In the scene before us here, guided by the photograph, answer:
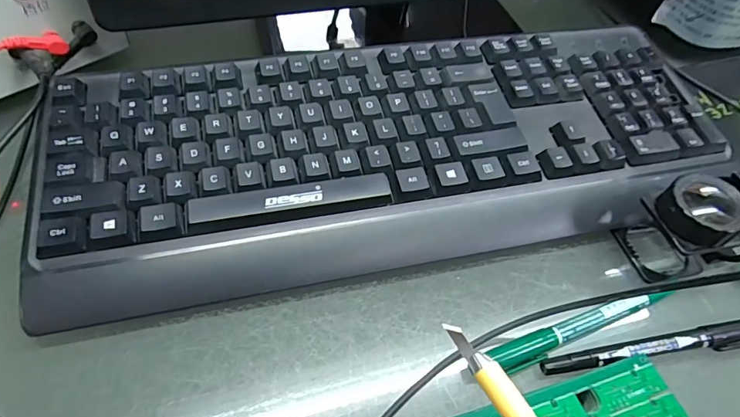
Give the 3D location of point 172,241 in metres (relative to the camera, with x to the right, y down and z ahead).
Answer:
(-0.104, 0.017, 0.232)

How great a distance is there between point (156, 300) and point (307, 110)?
14.0 cm

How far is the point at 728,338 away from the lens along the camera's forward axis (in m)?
0.261

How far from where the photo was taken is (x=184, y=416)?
0.208 metres

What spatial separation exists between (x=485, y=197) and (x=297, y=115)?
12.5 cm

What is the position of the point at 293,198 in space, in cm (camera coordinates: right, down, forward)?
(-4.3, -0.6, 24.7)

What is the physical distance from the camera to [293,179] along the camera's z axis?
255 mm

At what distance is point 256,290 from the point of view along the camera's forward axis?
239 mm

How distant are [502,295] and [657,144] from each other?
0.151m

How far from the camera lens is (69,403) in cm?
20.6

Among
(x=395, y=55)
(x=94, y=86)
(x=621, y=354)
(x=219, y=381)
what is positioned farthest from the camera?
(x=395, y=55)

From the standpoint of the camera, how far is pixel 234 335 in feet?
0.761

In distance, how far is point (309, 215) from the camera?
0.819ft

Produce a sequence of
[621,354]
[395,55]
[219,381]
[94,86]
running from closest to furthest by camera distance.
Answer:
[219,381], [621,354], [94,86], [395,55]

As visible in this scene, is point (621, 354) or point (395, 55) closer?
point (621, 354)

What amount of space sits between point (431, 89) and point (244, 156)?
0.131 m

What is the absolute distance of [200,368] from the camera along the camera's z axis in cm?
22.1

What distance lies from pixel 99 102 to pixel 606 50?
1.165 ft

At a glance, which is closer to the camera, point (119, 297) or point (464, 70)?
point (119, 297)

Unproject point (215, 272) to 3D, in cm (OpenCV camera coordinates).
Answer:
(-8.2, 3.3, 23.5)

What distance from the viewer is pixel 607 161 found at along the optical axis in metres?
0.299

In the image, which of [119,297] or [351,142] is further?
[351,142]

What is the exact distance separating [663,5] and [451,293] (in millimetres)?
348
